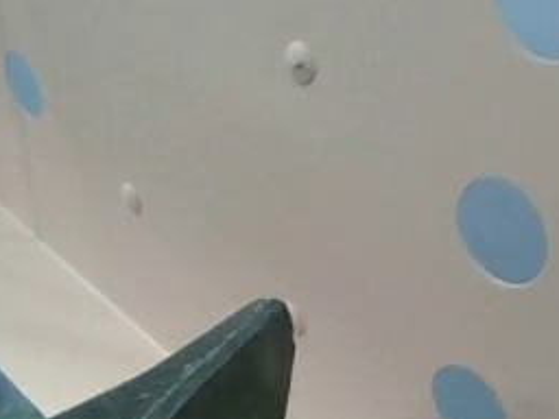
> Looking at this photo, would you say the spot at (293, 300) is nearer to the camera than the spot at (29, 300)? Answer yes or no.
yes
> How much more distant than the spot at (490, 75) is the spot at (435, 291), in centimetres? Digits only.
2.6
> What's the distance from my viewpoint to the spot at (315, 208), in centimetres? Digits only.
20.7
